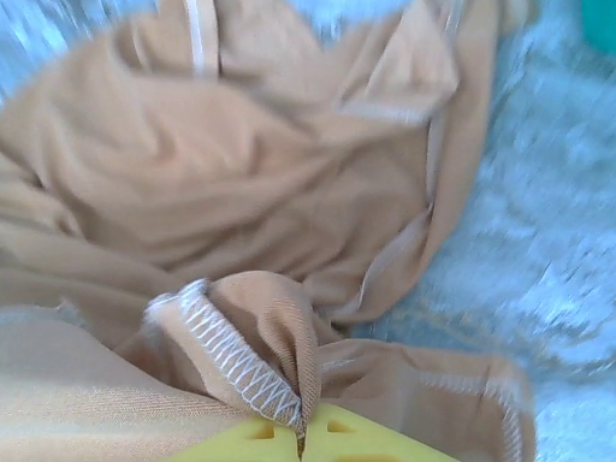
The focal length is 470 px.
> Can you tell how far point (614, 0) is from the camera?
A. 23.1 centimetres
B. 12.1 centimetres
A
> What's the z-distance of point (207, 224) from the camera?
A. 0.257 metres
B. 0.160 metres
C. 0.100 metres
A
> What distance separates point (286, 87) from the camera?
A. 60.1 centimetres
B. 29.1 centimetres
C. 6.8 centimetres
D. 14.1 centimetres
B
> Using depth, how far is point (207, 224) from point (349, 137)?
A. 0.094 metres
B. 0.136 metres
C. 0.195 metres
A
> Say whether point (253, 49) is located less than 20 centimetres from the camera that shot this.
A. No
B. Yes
A
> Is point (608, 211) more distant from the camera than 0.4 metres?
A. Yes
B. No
B
